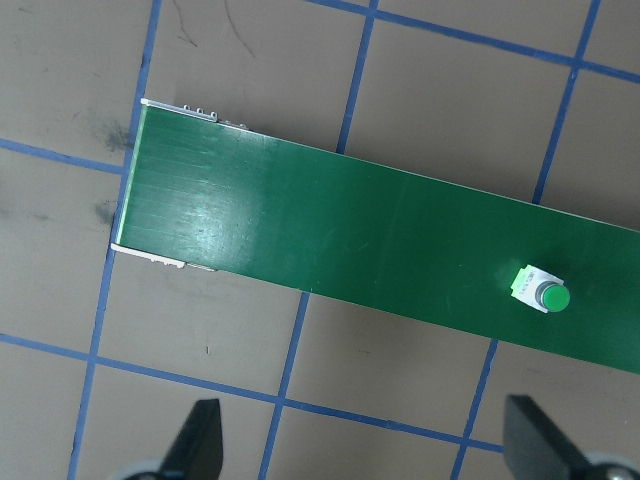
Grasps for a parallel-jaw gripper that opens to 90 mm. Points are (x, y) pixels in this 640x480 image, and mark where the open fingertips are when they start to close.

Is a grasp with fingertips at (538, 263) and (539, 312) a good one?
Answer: Yes

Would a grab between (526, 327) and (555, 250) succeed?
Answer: Yes

